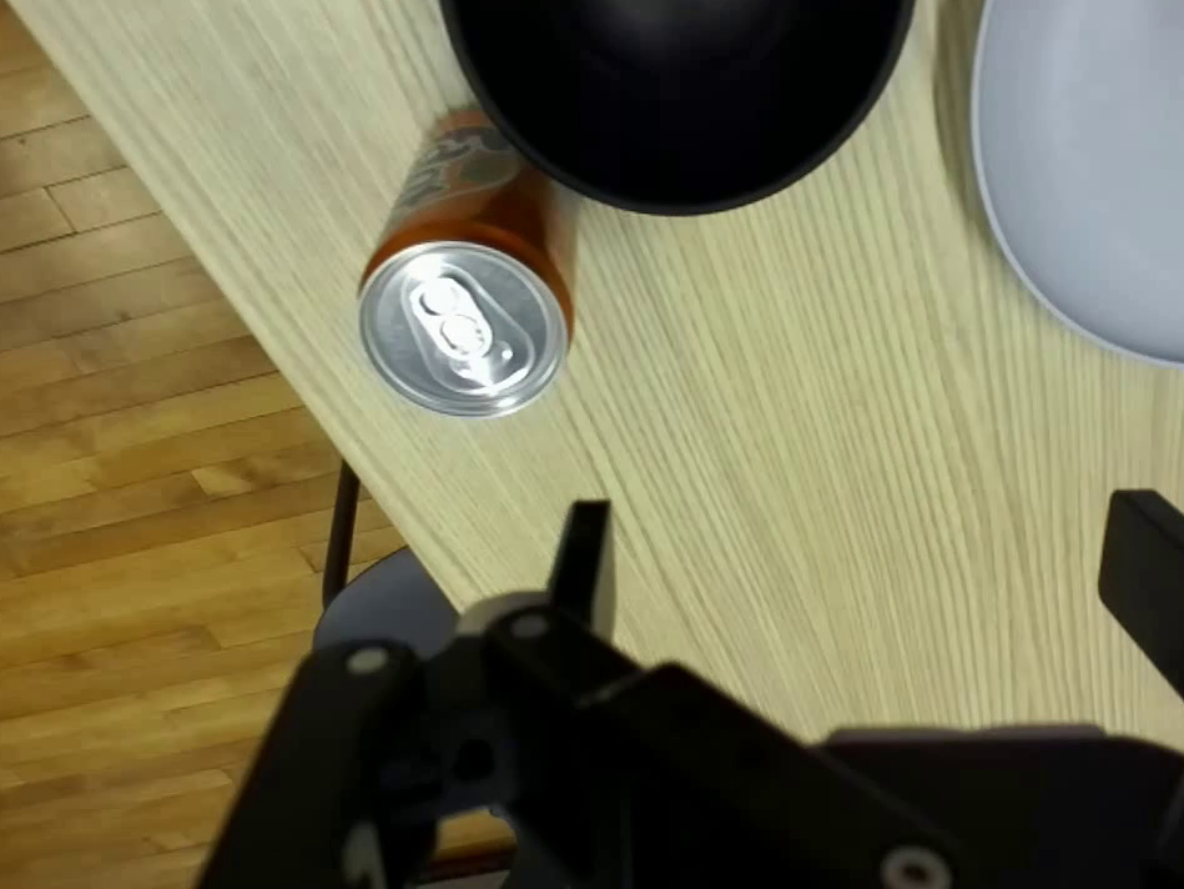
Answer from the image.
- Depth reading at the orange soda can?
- 235 mm
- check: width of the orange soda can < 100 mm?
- yes
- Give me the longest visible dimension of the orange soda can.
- 77 mm
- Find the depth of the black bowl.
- 289 mm
